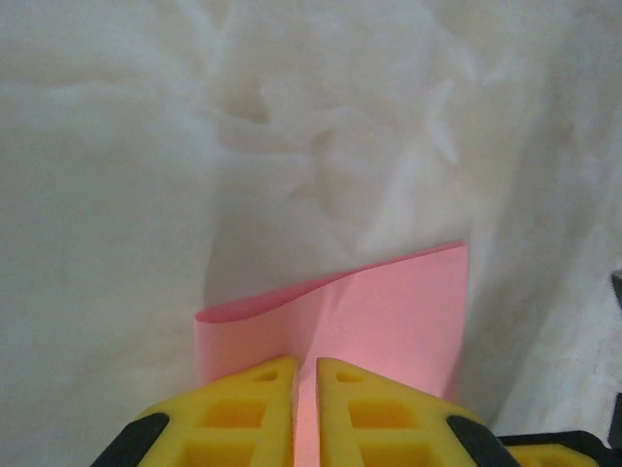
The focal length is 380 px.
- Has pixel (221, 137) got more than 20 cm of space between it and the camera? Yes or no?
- No
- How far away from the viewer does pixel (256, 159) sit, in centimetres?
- 8.4 cm
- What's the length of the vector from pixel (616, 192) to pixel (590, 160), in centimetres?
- 4.4 cm
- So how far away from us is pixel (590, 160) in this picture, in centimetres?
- 18.4 cm
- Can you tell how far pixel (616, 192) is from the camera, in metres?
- 0.209 m
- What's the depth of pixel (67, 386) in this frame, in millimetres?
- 69 mm
